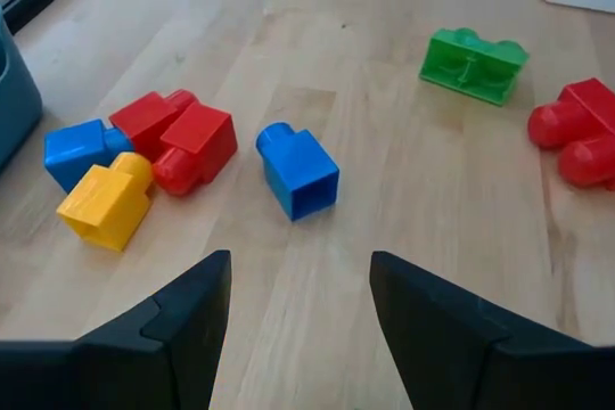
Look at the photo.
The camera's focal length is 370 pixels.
If the camera turned toward the long green block at <472, 64> and badly overshot, from which edge of the view would the long green block at <472, 64> leave, right or left?
left
If I pad the canvas so the red block at <580, 123> ends up centred, which side needs no padding, right or left?
left
For someone facing the lens head-on, which arm, left or right, would have to reach across their body to touch the long green block at <472, 64>?
right
